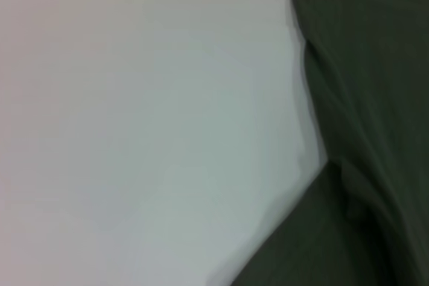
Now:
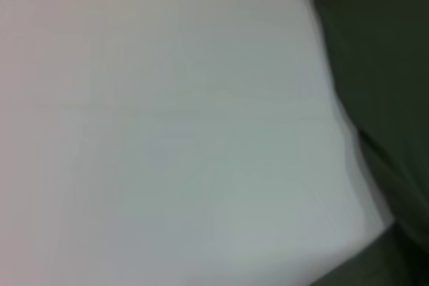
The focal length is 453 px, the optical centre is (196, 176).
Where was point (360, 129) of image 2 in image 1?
[308, 42]
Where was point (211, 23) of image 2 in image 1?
out of view
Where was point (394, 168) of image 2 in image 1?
[334, 85]
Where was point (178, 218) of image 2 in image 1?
[102, 92]
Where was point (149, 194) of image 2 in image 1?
[72, 61]
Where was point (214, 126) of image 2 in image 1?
[157, 6]
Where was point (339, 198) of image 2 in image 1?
[276, 104]
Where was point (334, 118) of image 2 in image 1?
[285, 25]
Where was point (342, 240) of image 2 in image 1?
[272, 144]
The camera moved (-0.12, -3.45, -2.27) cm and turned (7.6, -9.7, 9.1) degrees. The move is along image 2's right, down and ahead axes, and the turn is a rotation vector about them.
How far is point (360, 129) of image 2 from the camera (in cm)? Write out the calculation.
In image 1: (308, 42)
Lens distortion: small
Corrected for the turn = (308, 42) rotated by (-7.6, 9.7, -9.1) degrees = (369, 77)
Disparity in y = 77 - 129 = -52 px
Pixels from centre = 77 - 176 = -99 px
Depth = (focal length * move down - pixels from centre * move ahead) / disparity = (453 * (-3.45) - (-99) * (-2.27)) / (-52) = (-1562.85 - 224.73) / (-52) = -1787.58 / (-52) = 34.4 cm
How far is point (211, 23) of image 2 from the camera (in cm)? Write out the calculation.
In image 1: out of view, so can't triangulate
Estimated depth: about 43.6 cm
